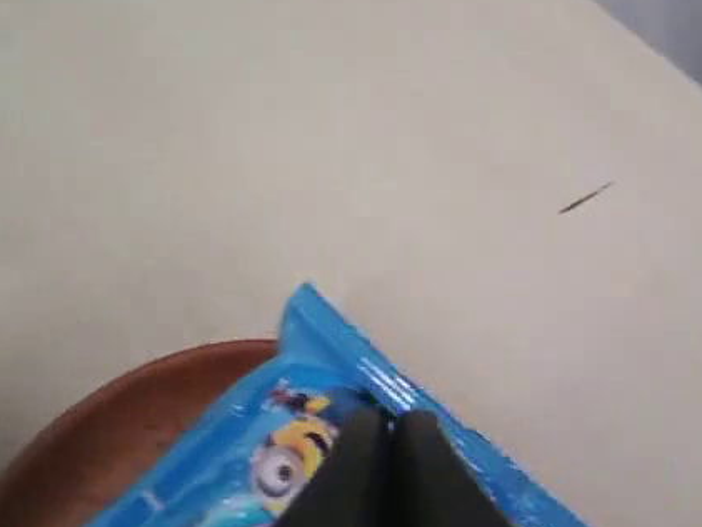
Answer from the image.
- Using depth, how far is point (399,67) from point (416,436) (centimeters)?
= 21.4
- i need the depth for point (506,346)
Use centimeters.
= 26.1
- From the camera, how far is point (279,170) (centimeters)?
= 28.1
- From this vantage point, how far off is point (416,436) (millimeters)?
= 108
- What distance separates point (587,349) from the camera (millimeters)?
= 263
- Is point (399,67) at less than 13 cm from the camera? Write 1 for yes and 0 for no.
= 0
